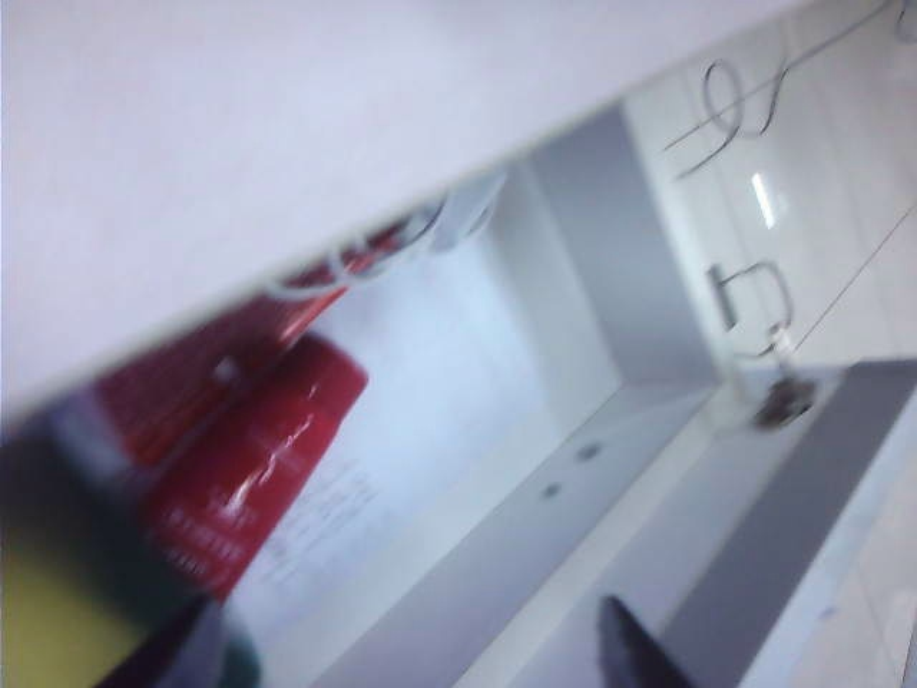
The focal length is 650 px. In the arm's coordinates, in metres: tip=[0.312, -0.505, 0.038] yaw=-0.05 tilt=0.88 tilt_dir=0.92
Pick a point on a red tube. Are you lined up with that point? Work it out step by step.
Red tube: at (250, 466)
Going straight down, the gripper lands at: (183, 523)
Gap right in the picture ≈ 0.019 m
Gap up in the picture ≈ 0.019 m
Picture right, in the arm's axes = (cos(yaw), sin(yaw)) = (cos(-0.05), sin(-0.05)) = (0.999, -0.050)
Picture up, in the arm's axes = (-sin(yaw), cos(yaw)) = (0.050, 0.999)
Move = gap right × picture right + gap up × picture up = 0.019 × (0.999, -0.050) + 0.019 × (0.050, 0.999) = (0.020, 0.018) m
Goal = tip + move = (0.312, -0.505) + (0.020, 0.018) = (0.332, -0.487) m
Distance to move = √(0.020² + 0.018²) = 0.027 m
Lined up (within 0.02 m)? 0.027 ≥ 0.02, so no
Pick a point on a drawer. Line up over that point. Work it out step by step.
Drawer: at (602, 472)
Going straight down, the gripper lands at: (183, 523)
Gap right in the picture ≈ 0.187 m
Gap up in the picture ≈ 0.021 m
Picture right, in the arm's axes = (cos(yaw), sin(yaw)) = (cos(-0.05), sin(-0.05)) = (0.999, -0.050)
Picture up, in the arm's axes = (-sin(yaw), cos(yaw)) = (0.050, 0.999)
Move = gap right × picture right + gap up × picture up = 0.187 × (0.999, -0.050) + 0.021 × (0.050, 0.999) = (0.188, 0.012) m
Goal = tip + move = (0.312, -0.505) + (0.188, 0.012) = (0.500, -0.493) m
Distance to move = √(0.188² + 0.012²) = 0.188 m
Lined up before moving (within 0.02 m)? 0.188 ≥ 0.02, so no
